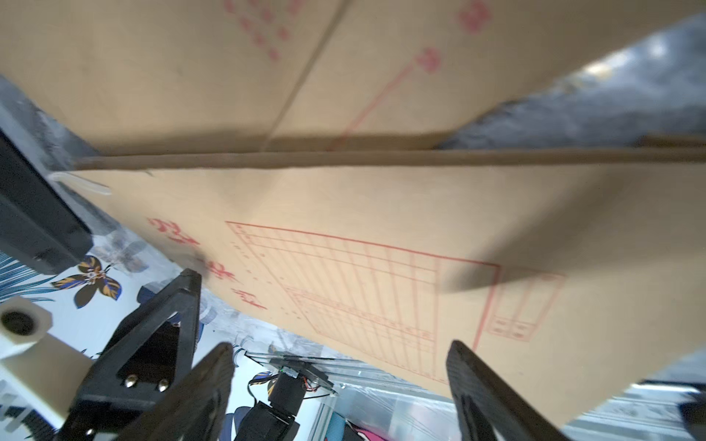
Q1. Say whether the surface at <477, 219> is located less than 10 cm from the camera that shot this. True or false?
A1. true

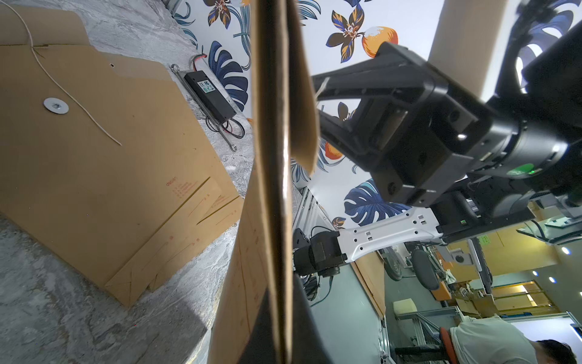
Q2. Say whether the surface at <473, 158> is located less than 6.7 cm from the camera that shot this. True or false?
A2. false

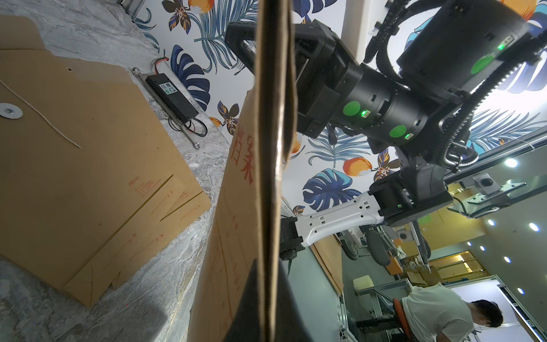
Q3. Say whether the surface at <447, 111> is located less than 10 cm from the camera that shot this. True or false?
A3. false

